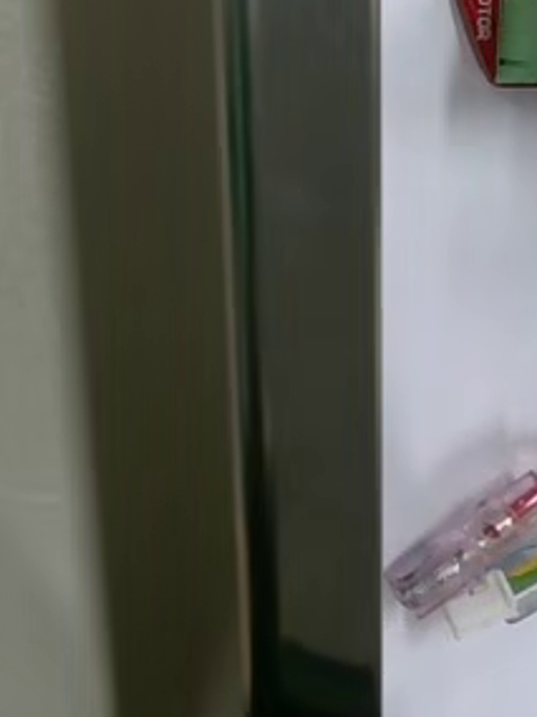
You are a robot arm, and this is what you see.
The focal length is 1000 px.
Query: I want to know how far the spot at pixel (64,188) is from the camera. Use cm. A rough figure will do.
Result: ~9 centimetres
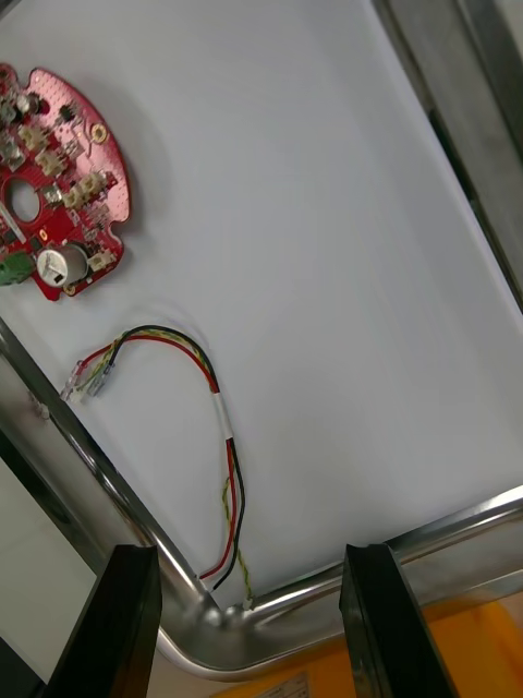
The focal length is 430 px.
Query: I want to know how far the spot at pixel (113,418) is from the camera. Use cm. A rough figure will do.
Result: ~22 centimetres
